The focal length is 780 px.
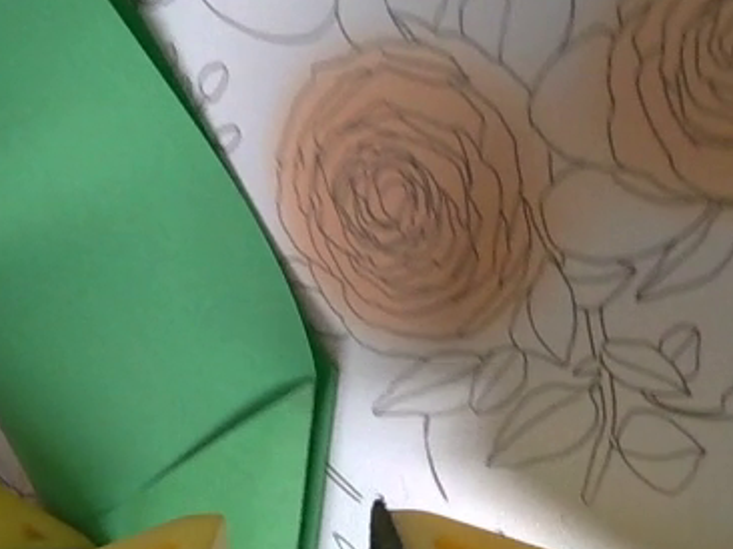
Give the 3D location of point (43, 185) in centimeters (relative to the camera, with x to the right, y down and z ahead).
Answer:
(-5.9, -1.6, 13.8)

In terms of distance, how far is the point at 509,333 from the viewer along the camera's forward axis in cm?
9.7

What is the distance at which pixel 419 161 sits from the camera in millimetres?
97

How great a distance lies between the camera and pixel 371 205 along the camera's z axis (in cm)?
10.2

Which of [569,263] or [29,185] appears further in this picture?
[29,185]

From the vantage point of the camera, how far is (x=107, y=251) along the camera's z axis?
0.438 ft

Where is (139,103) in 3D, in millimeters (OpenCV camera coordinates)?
(-36, -27, 120)

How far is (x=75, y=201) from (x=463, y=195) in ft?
0.24

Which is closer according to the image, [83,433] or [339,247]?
[339,247]

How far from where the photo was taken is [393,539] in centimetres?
8.3

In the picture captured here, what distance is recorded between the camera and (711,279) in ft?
0.27

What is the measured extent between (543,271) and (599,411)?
17 mm

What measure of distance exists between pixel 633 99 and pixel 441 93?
0.86 inches

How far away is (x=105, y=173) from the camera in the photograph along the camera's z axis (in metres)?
0.13

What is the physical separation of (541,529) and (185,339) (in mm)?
63

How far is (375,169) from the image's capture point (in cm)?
10.1

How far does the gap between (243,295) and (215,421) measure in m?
0.03

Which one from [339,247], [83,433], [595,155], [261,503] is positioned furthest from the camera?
[83,433]

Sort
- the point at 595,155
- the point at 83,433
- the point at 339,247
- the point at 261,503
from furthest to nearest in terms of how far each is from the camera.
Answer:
the point at 83,433, the point at 261,503, the point at 339,247, the point at 595,155

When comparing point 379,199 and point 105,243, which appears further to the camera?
point 105,243

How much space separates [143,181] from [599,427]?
0.254 feet

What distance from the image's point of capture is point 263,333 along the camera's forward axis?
0.389 ft

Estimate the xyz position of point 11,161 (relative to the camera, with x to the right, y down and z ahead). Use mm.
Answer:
(-67, -21, 141)
